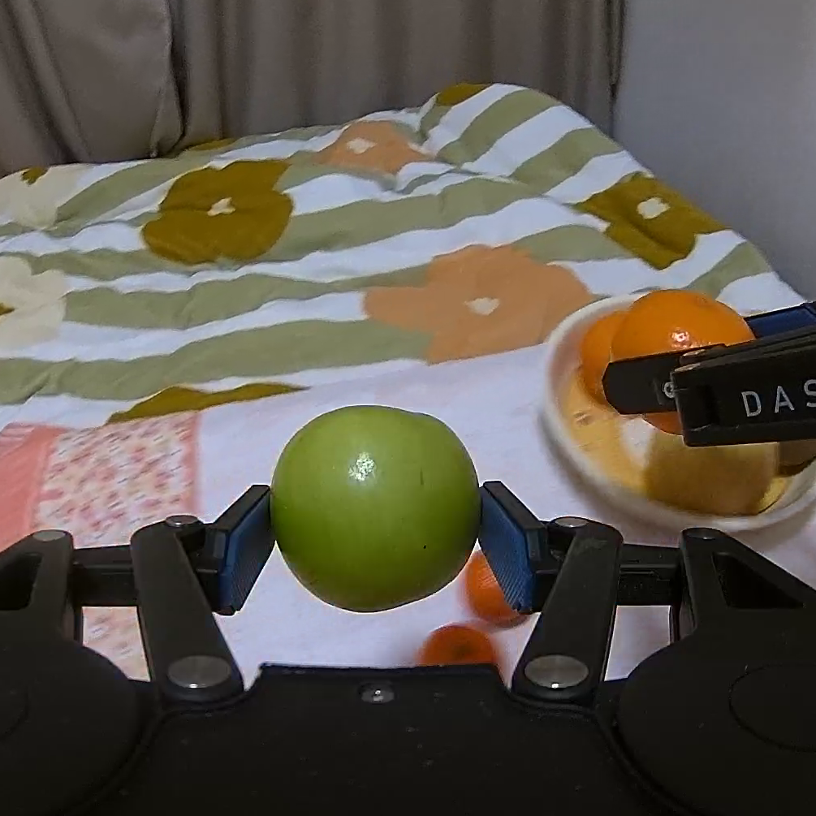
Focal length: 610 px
In this photo, the way the green apple @ [376, 508] must go, left or right, to reach the white plate @ [800, 494] is right.
the depth move for the white plate @ [800, 494] to reach the green apple @ [376, 508], relative to the camera, is closer
